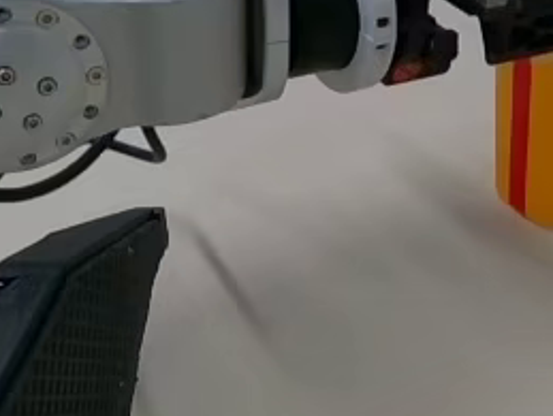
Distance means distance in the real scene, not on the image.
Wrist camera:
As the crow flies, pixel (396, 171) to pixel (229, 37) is 172 millimetres.
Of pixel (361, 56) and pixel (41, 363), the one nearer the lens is pixel (41, 363).
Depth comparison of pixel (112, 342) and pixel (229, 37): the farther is pixel (229, 37).
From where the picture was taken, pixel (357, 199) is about 416 millimetres away.
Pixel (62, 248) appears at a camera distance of 85 millimetres.
